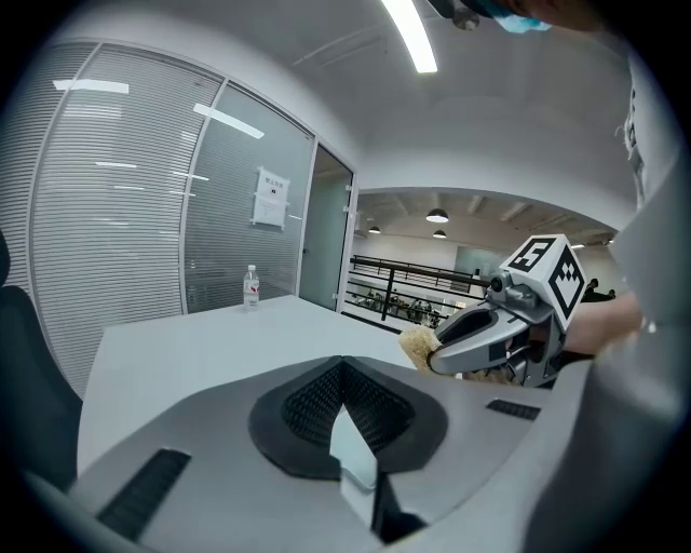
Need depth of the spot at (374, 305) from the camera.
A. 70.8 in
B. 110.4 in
B
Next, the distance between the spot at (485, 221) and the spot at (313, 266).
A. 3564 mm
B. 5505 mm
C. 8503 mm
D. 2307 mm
A
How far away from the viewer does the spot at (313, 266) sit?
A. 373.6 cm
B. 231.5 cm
B
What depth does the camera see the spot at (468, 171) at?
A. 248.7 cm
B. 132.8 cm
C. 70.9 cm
B
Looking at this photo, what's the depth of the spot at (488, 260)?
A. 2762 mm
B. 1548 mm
A
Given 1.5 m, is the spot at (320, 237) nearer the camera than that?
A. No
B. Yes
A
